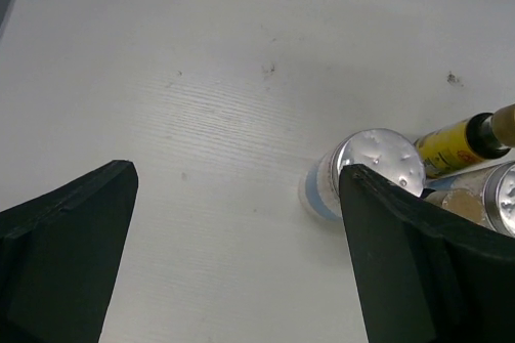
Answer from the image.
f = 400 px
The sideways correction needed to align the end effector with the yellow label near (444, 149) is 6.5 inches to the right.
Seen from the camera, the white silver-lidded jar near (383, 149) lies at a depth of 9.7 inches.
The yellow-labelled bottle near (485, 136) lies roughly 8.8 inches from the fingertips.
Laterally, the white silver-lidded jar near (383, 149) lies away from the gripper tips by 3.4 inches to the right.
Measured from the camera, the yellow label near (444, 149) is 13.0 inches away.
